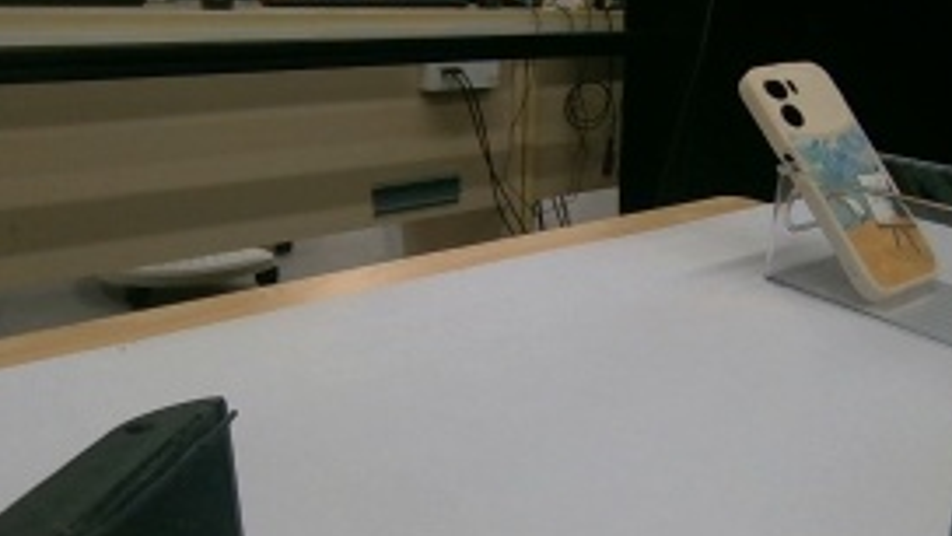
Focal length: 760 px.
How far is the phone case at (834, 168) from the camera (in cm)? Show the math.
Actual size ≈ 16.6 cm
Edges: (773, 64), (905, 288)
Apparent size = √((905 − 773)² + (288 − 64)²) = 260 px
Depth = focal length × actual size / apparent size = 760 × 16.6 / 260 = 48.5 cm
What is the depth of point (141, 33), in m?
1.208
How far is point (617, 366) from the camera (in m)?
0.382
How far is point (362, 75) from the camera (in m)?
1.461
